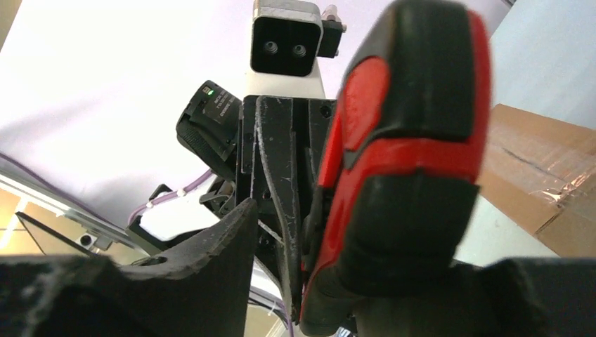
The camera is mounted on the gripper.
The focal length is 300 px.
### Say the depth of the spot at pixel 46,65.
The distance from the camera to the spot at pixel 46,65 is 0.693 m.

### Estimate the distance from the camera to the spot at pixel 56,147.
From where the picture was taken, the spot at pixel 56,147 is about 0.743 m away.

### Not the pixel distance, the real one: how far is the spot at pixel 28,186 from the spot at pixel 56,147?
A string stretched from the spot at pixel 28,186 to the spot at pixel 56,147 would measure 0.117 m.

